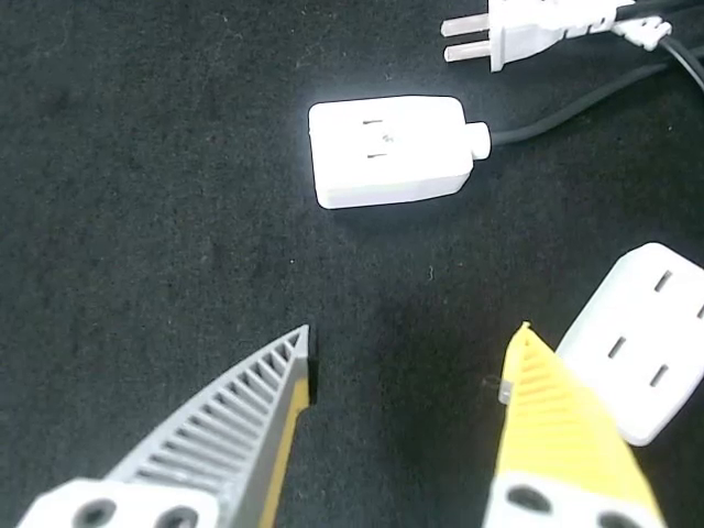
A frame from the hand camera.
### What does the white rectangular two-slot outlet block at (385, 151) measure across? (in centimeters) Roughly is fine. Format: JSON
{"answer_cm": 3}

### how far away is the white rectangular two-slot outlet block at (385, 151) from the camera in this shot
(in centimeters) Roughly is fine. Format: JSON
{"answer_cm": 15}

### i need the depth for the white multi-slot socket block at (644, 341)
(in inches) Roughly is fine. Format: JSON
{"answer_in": 5}

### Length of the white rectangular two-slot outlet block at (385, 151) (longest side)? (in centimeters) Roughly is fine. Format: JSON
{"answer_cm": 6}

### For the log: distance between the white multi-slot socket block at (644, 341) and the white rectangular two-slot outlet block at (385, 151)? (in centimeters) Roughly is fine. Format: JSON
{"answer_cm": 9}

